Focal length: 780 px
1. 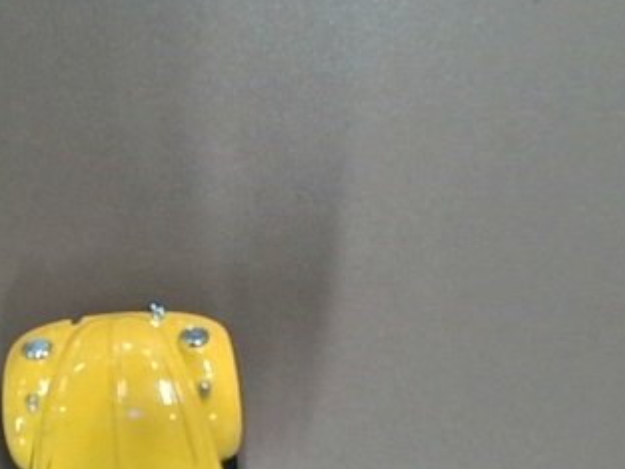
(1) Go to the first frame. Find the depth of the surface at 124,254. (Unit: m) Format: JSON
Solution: {"answer_m": 0.159}
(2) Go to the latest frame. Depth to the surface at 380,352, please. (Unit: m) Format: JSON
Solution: {"answer_m": 0.171}
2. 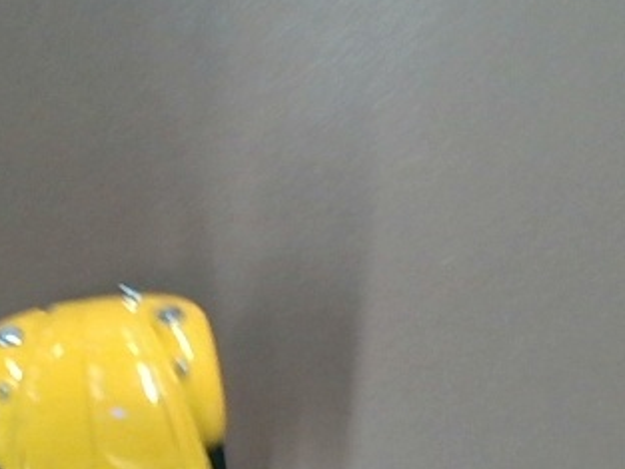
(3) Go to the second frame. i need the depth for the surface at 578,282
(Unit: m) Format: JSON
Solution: {"answer_m": 0.175}
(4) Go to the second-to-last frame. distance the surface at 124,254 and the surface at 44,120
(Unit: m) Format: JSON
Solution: {"answer_m": 0.032}
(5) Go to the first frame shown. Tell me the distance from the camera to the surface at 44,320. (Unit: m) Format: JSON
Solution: {"answer_m": 0.157}
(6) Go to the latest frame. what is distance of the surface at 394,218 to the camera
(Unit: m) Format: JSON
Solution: {"answer_m": 0.168}
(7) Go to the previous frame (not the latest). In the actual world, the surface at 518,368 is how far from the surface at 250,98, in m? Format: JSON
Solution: {"answer_m": 0.083}
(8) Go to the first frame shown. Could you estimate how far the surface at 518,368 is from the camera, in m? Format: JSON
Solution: {"answer_m": 0.178}
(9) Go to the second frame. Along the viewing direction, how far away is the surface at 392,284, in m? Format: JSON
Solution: {"answer_m": 0.168}
